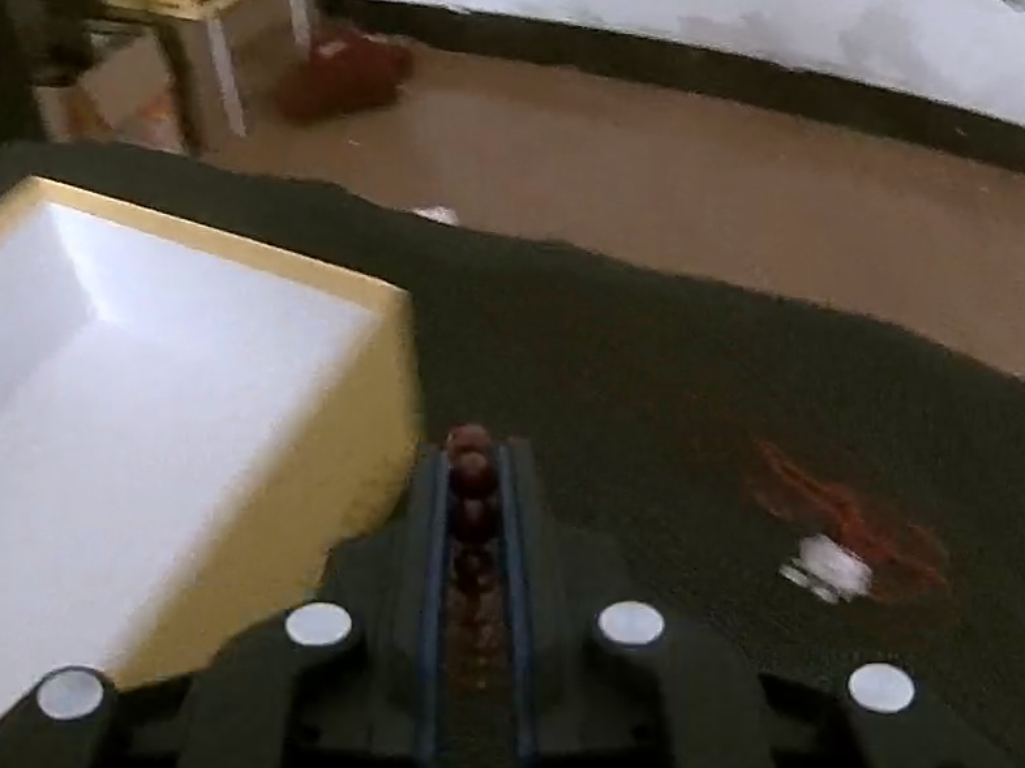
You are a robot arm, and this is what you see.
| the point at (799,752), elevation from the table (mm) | 245 |
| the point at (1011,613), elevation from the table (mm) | 0 |
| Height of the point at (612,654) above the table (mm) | 247 |
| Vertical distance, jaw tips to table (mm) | 215 |
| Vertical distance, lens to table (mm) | 326 |
